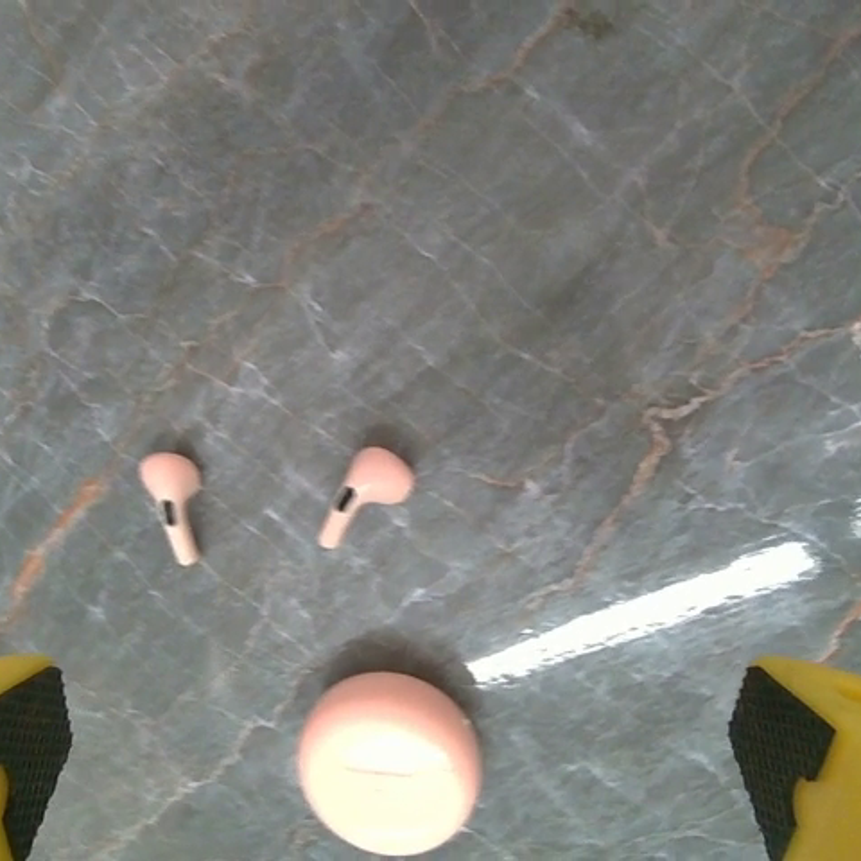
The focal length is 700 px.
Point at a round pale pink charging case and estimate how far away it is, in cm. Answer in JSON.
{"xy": [386, 752], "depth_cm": 17.8}
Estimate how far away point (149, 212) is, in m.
0.187
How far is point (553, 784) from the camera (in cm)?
19.1
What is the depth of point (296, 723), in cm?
20.5
